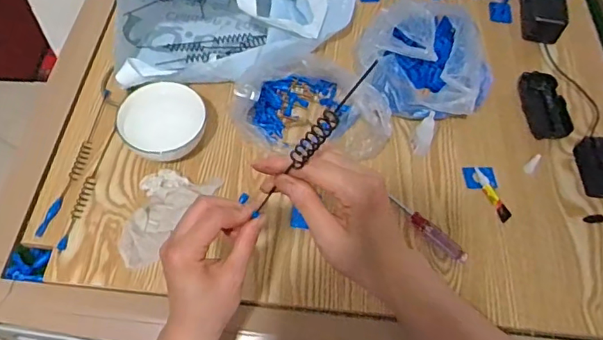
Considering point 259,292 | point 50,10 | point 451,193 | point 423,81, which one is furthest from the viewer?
point 50,10

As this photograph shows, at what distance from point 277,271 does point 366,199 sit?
0.301 m

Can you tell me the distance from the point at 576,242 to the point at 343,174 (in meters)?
0.444

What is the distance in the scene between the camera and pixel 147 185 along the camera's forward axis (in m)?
0.643

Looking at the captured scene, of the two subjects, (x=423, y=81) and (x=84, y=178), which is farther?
(x=423, y=81)

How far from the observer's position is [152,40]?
77.0 cm

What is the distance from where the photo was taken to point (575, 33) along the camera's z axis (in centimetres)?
83.6

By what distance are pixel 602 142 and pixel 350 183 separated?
49.4 cm

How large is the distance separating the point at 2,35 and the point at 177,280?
6.711 ft

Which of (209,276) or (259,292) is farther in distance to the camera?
(259,292)

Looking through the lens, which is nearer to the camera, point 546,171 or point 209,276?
point 209,276

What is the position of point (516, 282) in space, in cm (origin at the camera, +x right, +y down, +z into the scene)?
(25.4, 13.2, 62.1)

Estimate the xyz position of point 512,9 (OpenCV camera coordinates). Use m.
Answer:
(0.348, -0.267, 0.829)

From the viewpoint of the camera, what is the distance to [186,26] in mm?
798

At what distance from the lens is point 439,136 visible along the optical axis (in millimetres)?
720

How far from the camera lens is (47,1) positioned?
4.133ft

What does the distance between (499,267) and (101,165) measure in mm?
522

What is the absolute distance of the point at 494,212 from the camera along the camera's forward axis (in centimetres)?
65.2

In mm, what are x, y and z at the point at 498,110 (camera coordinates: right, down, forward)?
(294, -90, 760)

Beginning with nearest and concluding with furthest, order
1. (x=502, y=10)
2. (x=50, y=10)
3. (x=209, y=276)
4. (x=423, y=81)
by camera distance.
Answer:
1. (x=209, y=276)
2. (x=423, y=81)
3. (x=502, y=10)
4. (x=50, y=10)

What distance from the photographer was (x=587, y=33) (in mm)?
821

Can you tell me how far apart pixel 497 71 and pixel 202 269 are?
24.15 inches

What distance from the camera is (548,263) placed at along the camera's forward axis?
0.635m
